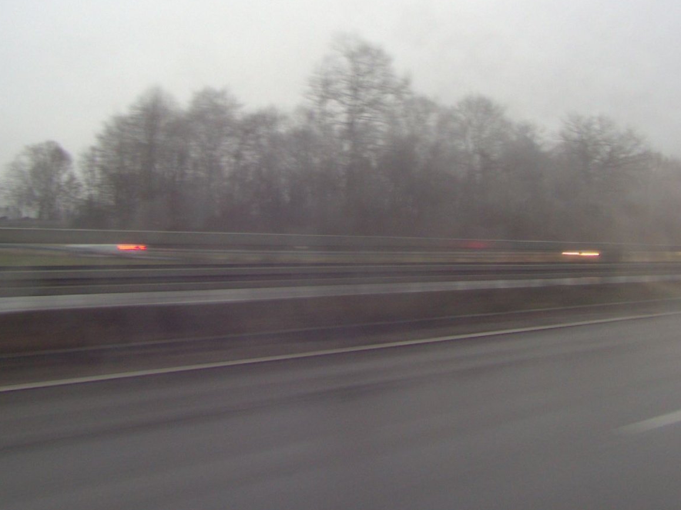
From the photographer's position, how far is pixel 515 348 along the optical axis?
26.9 feet

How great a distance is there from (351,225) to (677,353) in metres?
5.03

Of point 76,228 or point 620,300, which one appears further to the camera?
point 620,300

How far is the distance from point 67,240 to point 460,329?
593 centimetres

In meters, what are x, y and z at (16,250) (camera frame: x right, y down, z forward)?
(-4.17, -0.04, 7.08)

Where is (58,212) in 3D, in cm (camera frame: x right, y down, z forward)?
(-370, -53, 727)

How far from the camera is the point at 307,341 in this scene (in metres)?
8.26

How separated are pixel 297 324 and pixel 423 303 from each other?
2.88m

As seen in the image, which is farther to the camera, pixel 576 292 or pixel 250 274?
pixel 576 292

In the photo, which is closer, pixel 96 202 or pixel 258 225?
pixel 96 202

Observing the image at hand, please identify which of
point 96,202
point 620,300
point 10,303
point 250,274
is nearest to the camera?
point 10,303

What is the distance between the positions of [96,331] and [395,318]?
4780 millimetres

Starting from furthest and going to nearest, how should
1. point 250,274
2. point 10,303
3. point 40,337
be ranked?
point 250,274 > point 10,303 > point 40,337

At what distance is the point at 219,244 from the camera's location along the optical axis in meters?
8.83

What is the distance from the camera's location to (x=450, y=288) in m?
13.3

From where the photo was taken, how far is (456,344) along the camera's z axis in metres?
8.24

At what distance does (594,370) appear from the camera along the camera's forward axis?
268 inches

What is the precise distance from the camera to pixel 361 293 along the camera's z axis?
11.2 metres

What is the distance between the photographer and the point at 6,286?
22.2 ft

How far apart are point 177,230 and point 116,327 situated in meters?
1.75

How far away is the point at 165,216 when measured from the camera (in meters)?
8.30

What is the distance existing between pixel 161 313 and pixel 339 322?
2715 mm

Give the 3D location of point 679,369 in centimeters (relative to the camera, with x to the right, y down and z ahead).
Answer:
(386, 126, 711)
